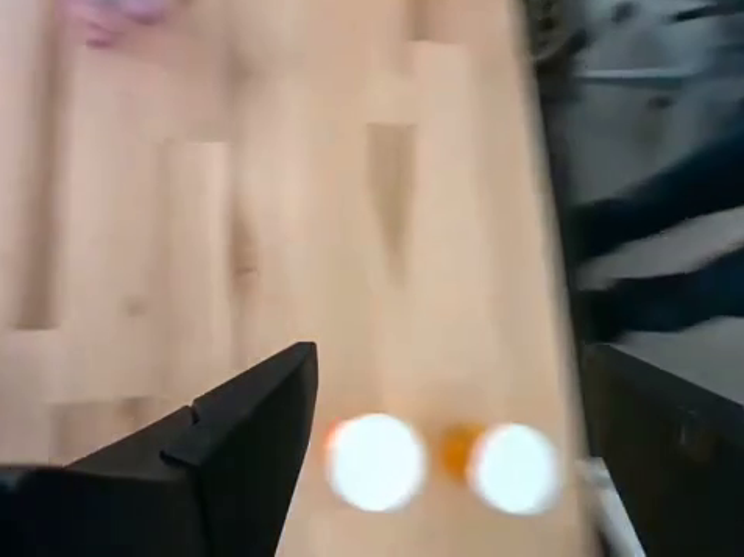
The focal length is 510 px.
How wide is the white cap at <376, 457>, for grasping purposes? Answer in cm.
Approx. 5.1 cm
